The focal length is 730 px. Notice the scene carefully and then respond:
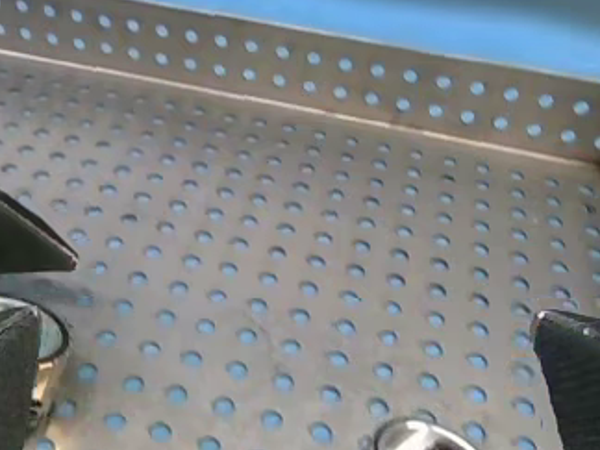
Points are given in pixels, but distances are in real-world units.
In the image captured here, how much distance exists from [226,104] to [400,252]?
0.117 meters

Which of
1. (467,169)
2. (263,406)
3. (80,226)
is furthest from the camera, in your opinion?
(467,169)

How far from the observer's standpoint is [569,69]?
397 millimetres

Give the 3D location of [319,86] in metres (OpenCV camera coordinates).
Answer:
(0.008, -0.061, 0.332)

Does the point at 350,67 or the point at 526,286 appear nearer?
the point at 526,286

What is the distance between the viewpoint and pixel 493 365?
9.05 inches

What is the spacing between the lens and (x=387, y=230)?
27.5cm

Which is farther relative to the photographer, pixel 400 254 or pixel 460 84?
pixel 460 84

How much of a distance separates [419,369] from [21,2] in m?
0.254

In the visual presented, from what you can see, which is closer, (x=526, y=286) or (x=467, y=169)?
(x=526, y=286)

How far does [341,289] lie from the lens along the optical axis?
0.809 ft

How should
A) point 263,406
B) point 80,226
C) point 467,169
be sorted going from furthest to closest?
point 467,169 > point 80,226 > point 263,406

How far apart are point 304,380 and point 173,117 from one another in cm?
15.3

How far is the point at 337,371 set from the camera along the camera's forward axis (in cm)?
21.9

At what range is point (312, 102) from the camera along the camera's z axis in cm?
33.7

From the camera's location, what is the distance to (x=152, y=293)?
233mm

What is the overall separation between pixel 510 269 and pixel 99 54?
0.210 m

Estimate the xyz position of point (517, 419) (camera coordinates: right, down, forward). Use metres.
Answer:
(0.062, 0.056, 0.214)

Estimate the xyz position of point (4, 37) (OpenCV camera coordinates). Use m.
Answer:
(-0.146, -0.093, 0.348)

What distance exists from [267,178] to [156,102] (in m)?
0.073

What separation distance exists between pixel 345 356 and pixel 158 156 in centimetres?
12.2

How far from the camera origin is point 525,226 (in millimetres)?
288

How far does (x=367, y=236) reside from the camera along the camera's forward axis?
27.0 cm
